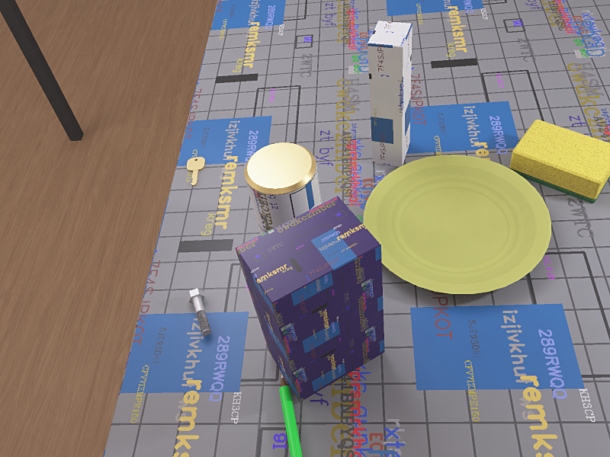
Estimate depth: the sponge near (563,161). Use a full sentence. From the lens, the sponge near (563,161) is about 68.3cm away.
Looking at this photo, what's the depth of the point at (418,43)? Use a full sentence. Looking through the camera, the point at (418,43) is about 91.5cm away.
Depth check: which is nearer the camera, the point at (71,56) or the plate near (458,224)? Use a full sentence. Between the point at (71,56) and the plate near (458,224), the one more in the foreground is the plate near (458,224).
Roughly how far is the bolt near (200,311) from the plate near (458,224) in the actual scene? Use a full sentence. From the bolt near (200,311) to the plate near (458,224) it is 29.7cm.
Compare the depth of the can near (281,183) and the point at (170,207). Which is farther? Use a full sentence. Measured from the camera, the farther of the can near (281,183) and the point at (170,207) is the point at (170,207).
